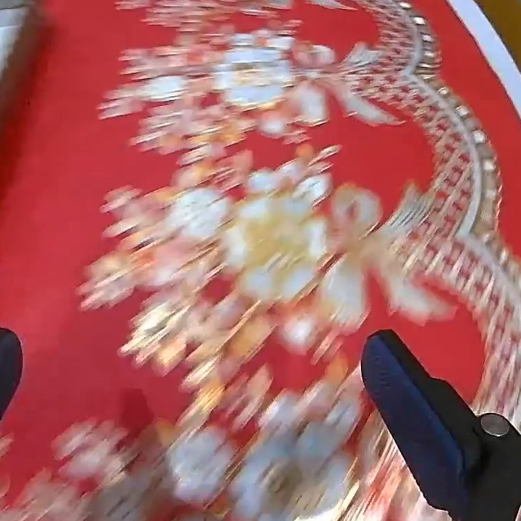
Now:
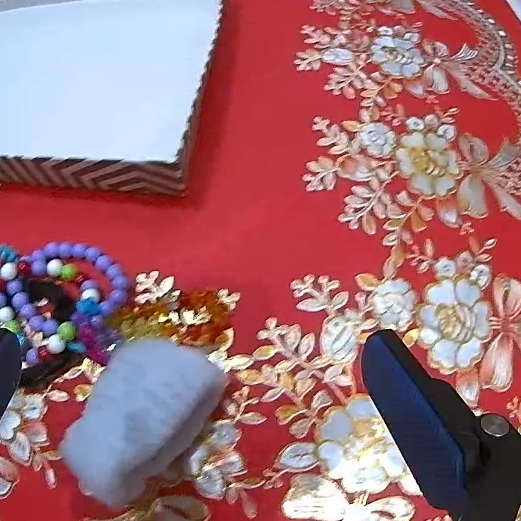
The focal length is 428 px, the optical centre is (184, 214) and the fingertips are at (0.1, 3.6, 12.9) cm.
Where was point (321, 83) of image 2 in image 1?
[129, 134]
